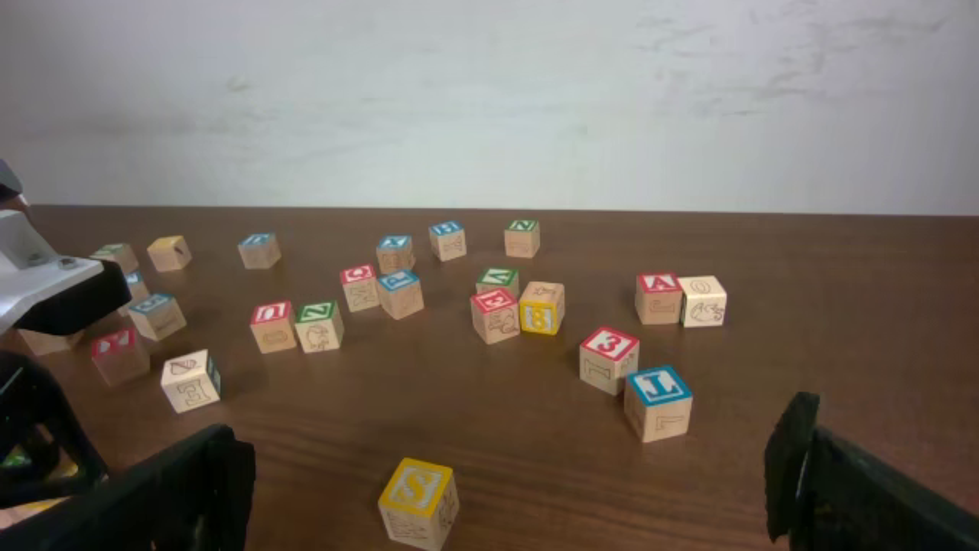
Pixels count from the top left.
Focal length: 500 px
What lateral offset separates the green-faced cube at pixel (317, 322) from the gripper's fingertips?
Something like 13.9 centimeters left.
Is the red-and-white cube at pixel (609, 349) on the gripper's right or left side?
Right, that's it.
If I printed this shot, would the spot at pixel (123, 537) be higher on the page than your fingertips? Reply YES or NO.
NO.
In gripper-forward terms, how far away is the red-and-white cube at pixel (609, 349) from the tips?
21.3 centimeters along the approach axis.
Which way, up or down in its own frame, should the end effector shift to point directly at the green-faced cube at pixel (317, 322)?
Move the gripper down.
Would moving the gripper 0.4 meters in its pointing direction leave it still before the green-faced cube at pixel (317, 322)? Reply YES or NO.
NO
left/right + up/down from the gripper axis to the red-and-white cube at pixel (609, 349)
Shift 8.3 centimeters right and 11.5 centimeters down.
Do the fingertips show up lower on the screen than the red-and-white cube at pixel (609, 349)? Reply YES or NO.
YES.
